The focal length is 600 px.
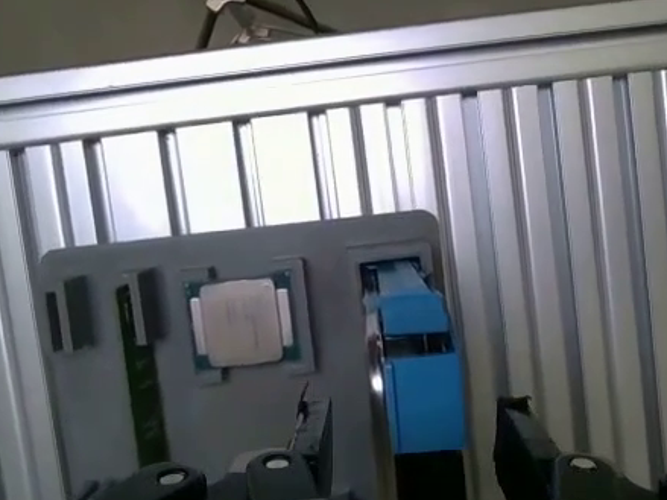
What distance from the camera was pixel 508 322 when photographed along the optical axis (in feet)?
1.026

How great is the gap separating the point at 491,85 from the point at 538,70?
0.026 meters

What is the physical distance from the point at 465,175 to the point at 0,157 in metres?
0.244

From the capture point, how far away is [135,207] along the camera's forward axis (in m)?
0.317

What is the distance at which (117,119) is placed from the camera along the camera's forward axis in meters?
0.315

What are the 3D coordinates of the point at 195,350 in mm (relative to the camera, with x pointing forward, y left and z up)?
(305, 69, -50)

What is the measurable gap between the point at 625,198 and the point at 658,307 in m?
0.061

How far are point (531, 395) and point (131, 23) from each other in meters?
1.022

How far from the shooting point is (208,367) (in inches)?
12.00

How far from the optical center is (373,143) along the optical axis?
1.015ft

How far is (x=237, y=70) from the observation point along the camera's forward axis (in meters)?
0.309

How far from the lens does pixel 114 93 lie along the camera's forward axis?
31.5cm

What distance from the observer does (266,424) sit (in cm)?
31.5

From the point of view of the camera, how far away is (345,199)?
0.311 m

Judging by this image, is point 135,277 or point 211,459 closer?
point 135,277

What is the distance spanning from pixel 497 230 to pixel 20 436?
10.96 inches

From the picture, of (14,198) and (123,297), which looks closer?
(123,297)

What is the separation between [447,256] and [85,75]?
8.29 inches

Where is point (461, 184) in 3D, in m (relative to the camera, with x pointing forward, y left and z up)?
(0.309, -0.067, 0.034)

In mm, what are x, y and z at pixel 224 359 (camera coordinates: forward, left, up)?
(300, 54, -54)
